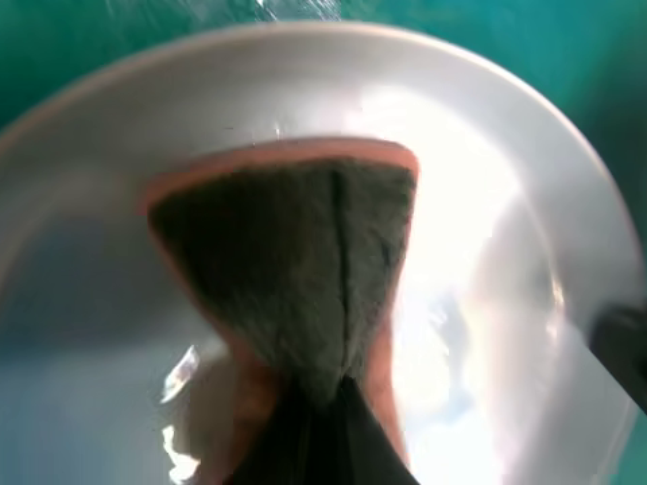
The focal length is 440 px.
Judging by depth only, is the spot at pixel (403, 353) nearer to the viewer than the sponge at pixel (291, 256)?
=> No.
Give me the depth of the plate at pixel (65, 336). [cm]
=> 9.5 cm.
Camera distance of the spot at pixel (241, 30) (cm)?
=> 8.6 cm.
